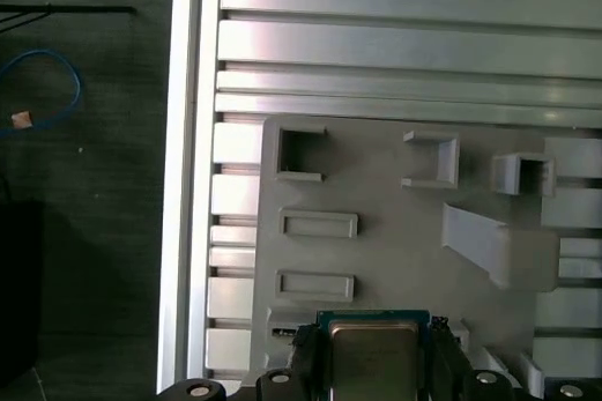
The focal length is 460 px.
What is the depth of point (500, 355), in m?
0.351
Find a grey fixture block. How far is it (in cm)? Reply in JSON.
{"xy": [518, 258], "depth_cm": 21.1}
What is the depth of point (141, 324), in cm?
117.9
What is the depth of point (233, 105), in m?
0.354
